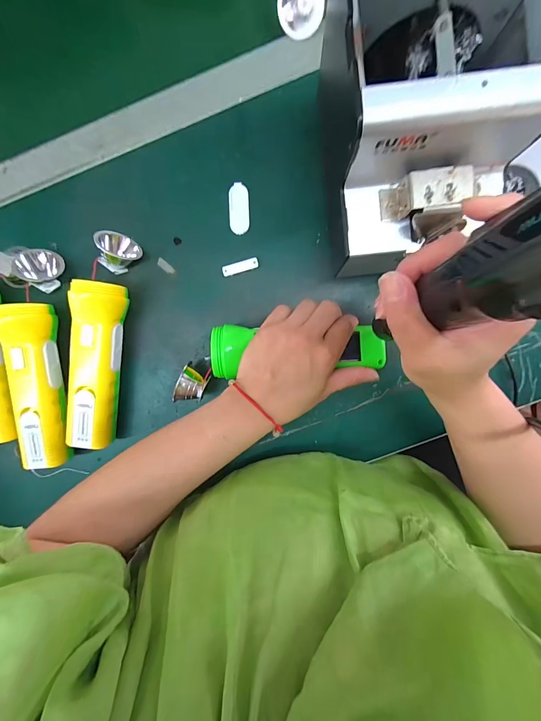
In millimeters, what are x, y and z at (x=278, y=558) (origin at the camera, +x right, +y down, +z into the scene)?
(5, 127, 206)

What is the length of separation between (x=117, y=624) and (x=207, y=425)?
133 millimetres

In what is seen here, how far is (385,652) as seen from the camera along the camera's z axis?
159 millimetres

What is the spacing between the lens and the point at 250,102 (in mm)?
334

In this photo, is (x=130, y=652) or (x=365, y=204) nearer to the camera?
(x=130, y=652)

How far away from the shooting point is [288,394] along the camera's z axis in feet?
0.88

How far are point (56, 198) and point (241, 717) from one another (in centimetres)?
44.0

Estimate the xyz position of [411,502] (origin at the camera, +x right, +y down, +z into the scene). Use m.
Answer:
(0.111, 0.112, 0.251)

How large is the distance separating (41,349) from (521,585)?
0.42m

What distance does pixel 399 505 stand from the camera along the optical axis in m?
0.25

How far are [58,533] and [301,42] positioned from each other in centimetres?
50.9

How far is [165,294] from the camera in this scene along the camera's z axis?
34.6 cm

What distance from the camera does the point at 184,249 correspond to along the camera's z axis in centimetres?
34.4

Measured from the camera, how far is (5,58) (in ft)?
2.25

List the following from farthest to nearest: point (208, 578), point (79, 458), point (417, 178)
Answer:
point (79, 458) > point (417, 178) > point (208, 578)

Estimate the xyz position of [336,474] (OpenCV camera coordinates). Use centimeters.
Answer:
(5.7, 10.0, 28.0)

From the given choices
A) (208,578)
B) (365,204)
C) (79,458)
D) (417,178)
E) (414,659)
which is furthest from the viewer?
(79,458)

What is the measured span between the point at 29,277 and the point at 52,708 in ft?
1.13

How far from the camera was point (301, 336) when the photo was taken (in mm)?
270

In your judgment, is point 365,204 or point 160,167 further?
point 160,167

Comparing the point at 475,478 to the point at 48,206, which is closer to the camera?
the point at 475,478

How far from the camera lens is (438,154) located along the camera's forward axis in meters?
0.24

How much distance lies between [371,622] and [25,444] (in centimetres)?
33.9
